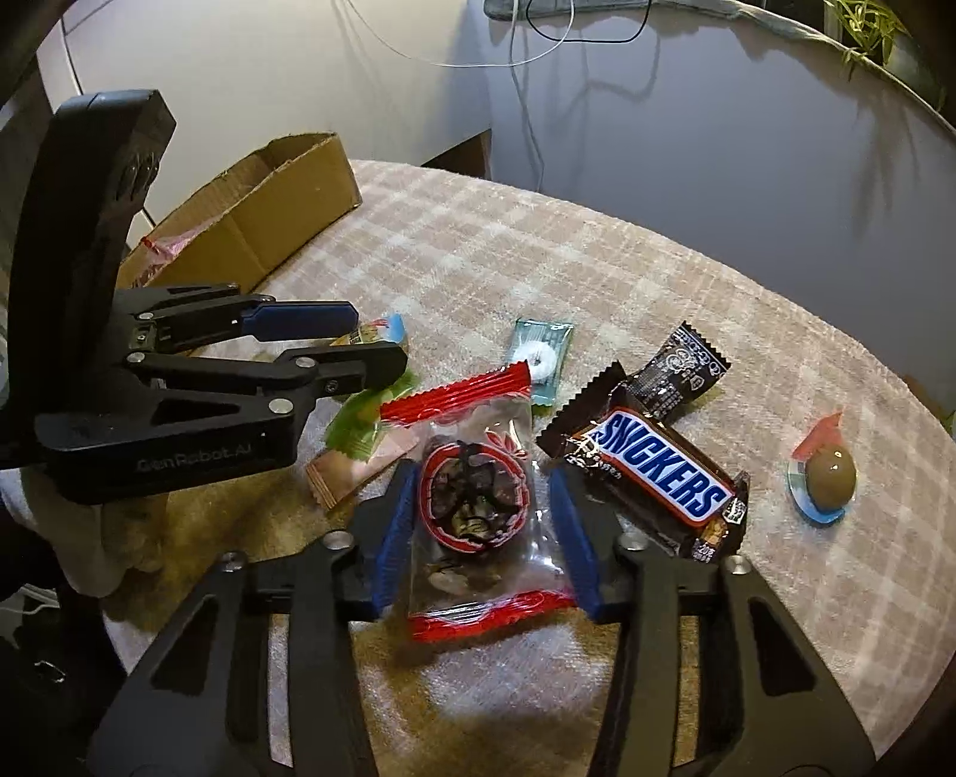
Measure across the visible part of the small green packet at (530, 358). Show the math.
Actual size ≈ 2.4 cm
Edges: (507, 352), (561, 366)
Size in the image = √((561 − 507)² + (366 − 352)²) = 56 px
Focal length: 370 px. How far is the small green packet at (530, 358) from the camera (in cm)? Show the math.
Distance from the camera = focal length × actual size ÷ size in the image = 370 × 2.4 ÷ 56 = 15.9 cm
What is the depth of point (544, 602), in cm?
9.2
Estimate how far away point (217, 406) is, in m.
0.08
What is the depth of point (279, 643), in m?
0.10
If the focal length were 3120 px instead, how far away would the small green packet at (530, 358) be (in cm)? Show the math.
Distance from the camera = focal length × actual size ÷ size in the image = 3120 × 2.4 ÷ 56 = 133.7 cm
